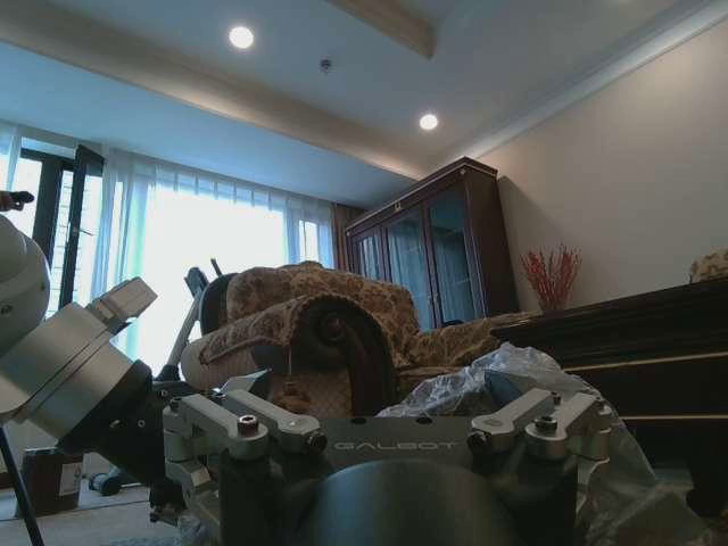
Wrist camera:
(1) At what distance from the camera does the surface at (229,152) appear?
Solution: 359.0 centimetres
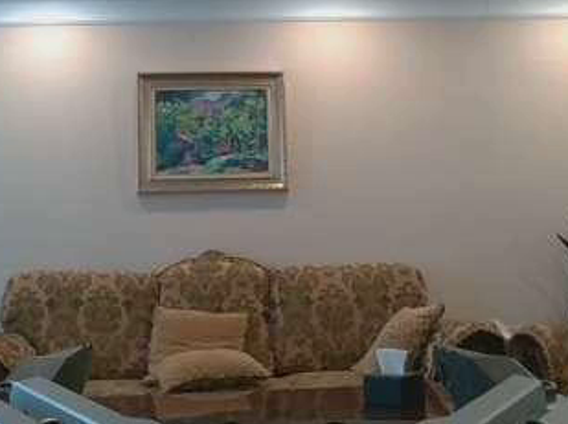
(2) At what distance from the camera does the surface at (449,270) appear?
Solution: 397.0 centimetres
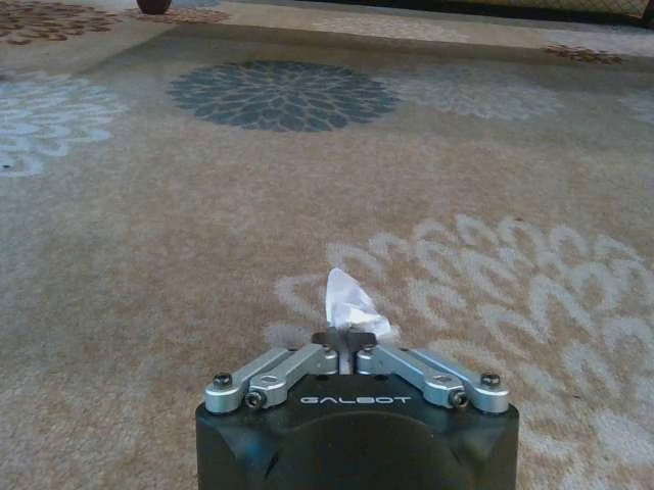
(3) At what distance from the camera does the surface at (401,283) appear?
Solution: 31.2 centimetres
